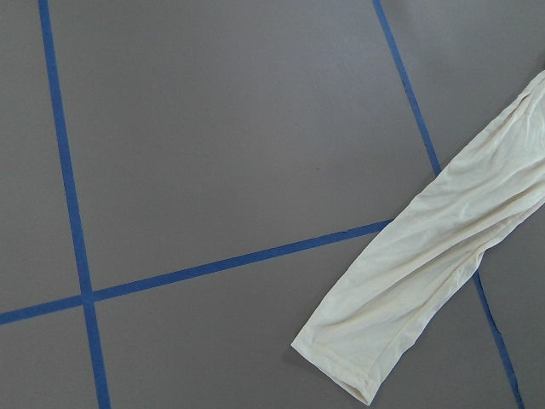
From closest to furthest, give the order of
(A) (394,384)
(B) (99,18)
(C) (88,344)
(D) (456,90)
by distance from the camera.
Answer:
(C) (88,344) < (A) (394,384) < (B) (99,18) < (D) (456,90)

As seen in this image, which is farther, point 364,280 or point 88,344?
point 364,280

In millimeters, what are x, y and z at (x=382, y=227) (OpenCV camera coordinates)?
(122, 23, 439)

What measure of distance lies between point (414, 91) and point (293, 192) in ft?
0.677

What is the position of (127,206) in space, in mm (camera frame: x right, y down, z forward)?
(-147, 0, 399)

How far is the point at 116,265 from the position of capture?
0.384 meters

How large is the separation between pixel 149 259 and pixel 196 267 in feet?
0.151

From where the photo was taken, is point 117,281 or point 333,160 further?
point 333,160

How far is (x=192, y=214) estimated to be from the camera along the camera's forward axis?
40.8cm

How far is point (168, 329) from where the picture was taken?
1.238 feet

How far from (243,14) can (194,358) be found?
39.2 centimetres

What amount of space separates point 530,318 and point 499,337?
0.047 metres

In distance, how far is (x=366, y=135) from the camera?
1.523ft

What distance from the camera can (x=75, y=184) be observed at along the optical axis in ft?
1.300

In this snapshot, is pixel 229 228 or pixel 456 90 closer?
pixel 229 228

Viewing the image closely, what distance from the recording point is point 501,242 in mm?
458

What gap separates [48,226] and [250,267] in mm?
200

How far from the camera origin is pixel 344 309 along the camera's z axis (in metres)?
0.404

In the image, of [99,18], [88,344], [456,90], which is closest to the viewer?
[88,344]

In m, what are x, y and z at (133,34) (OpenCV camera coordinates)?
(-0.158, -0.195, 0.447)

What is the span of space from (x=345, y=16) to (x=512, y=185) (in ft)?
0.957

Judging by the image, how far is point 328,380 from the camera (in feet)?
1.279

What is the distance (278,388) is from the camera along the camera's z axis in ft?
1.248
